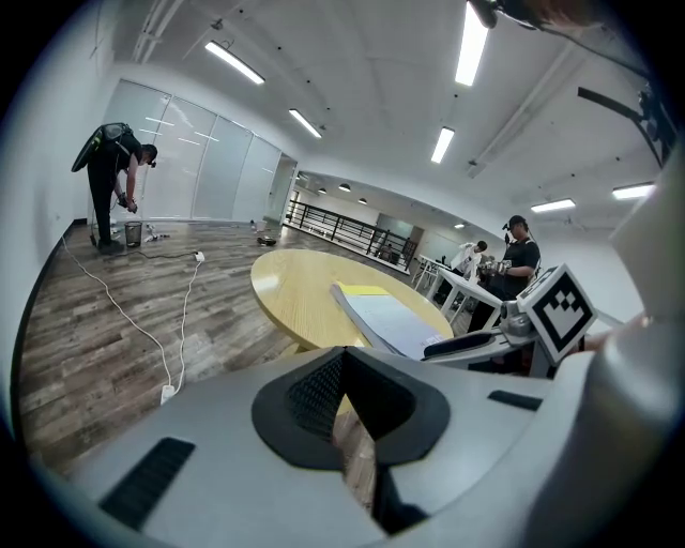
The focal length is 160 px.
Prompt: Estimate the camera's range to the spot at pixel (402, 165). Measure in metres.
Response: about 4.04 metres

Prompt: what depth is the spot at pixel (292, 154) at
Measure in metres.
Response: about 4.48 metres

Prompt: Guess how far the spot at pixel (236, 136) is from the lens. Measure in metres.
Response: about 2.66 metres

